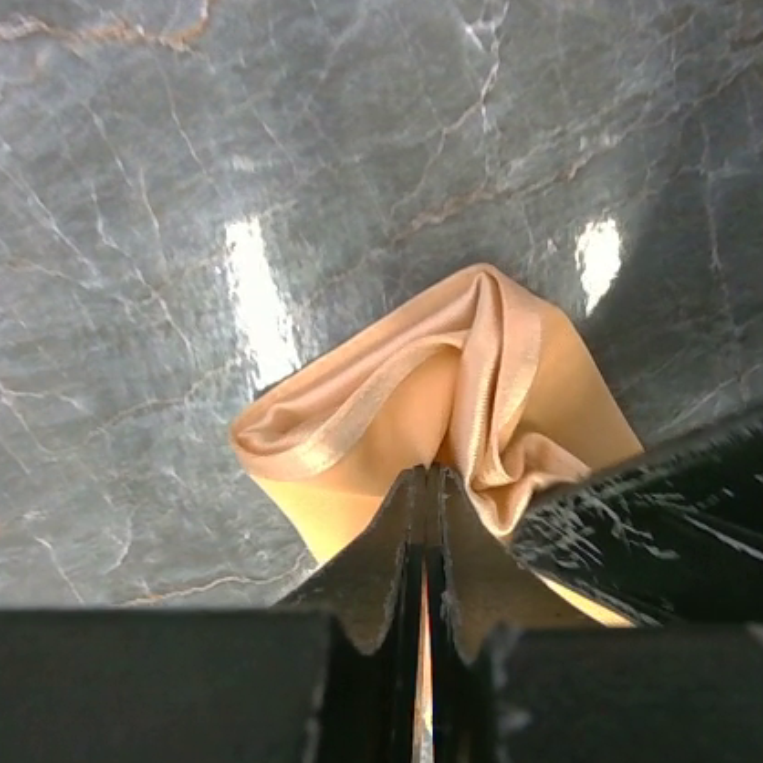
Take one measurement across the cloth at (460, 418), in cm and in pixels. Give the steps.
True size ≈ 8.1 cm
Endpoints: (295, 524), (581, 342)
Apparent size = √((581 - 295)² + (524 - 342)²) = 339 px
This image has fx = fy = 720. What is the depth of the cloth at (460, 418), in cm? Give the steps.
Depth = focal length × true size / apparent size = 720 × 8.1 / 339 = 17.2 cm
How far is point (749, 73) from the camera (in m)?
0.15
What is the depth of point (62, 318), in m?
0.17
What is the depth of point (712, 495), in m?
0.13
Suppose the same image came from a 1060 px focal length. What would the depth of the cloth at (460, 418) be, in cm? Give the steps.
Depth = focal length × true size / apparent size = 1060 × 8.1 / 339 = 25.3 cm
